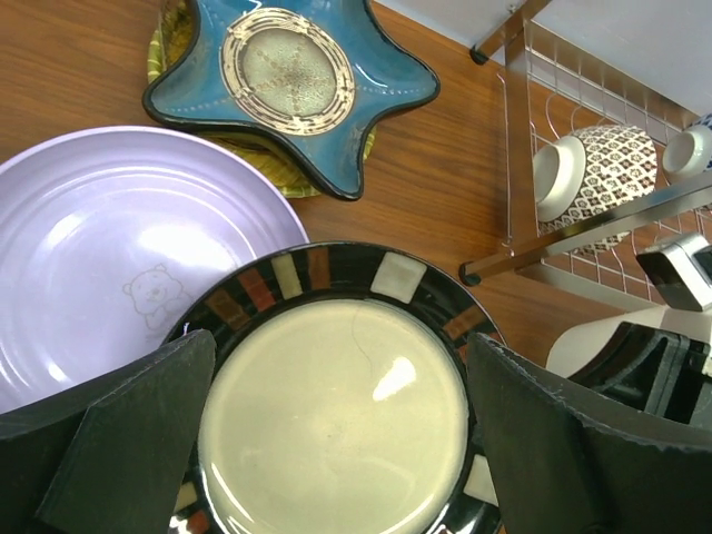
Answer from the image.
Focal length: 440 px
what side of the gripper is the blue star-shaped plate at (297, 77) on, horizontally speaking, in this image?
1) right
2) left
2
Quick check: is the purple plate at (125, 219) more than 10cm away from the fingertips on the gripper, as the crow flies?
1) Yes
2) No
1
Pretend the robot grabs the amber patterned plate at (319, 278) and brings it to the purple plate at (125, 219). Does the gripper carry it left or right in the frame?
1) left
2) right
1
On the screen, which way vertically is the blue star-shaped plate at (297, 77) from the amber patterned plate at (319, 278)? Up or down?
1) down
2) up
2
Would the fingertips stop short of the blue star-shaped plate at (297, 77) with the gripper advancing 12cm?
1) No
2) Yes
2
